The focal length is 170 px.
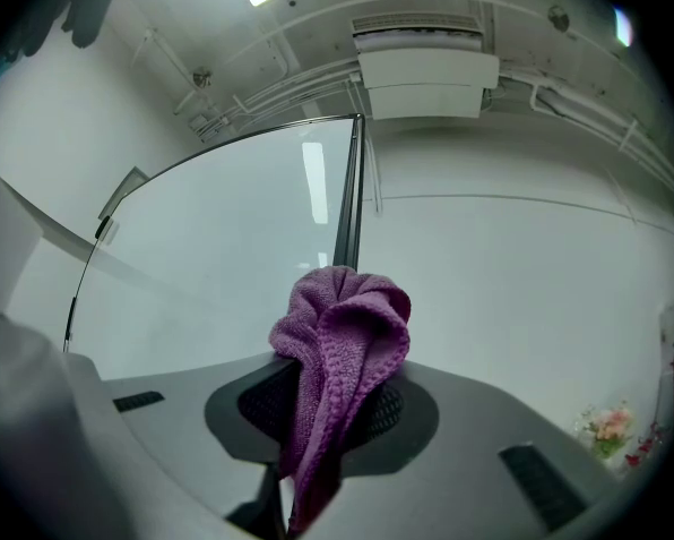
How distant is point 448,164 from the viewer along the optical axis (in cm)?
97.3

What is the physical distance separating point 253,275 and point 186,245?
15.4 centimetres

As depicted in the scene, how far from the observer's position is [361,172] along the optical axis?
193mm

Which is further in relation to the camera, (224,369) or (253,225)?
(253,225)

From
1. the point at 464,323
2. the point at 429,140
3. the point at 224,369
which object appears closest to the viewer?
the point at 224,369

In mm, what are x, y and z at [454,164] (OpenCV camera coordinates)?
(823, -720, 958)

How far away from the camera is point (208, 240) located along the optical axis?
0.196m

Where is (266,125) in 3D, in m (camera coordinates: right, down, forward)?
(-0.737, -1.560, 1.413)

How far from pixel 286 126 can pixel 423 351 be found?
898mm

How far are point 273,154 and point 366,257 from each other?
71.3cm

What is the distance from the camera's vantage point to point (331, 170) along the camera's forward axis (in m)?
0.202

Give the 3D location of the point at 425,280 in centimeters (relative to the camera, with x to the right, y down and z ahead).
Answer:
(42.3, 4.9, 77.3)

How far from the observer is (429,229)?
85.4cm

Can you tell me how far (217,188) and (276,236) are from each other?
0.614 ft

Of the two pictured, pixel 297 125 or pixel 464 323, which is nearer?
pixel 297 125

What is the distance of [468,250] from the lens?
753mm

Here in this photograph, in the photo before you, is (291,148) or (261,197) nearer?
(261,197)

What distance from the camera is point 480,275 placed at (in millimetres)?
698

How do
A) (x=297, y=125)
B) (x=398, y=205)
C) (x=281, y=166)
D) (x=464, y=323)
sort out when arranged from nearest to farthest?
(x=281, y=166), (x=297, y=125), (x=464, y=323), (x=398, y=205)

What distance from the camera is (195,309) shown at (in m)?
0.159

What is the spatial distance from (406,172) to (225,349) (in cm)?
130.9

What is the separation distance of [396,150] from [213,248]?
1.486m

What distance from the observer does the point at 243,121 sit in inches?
51.02
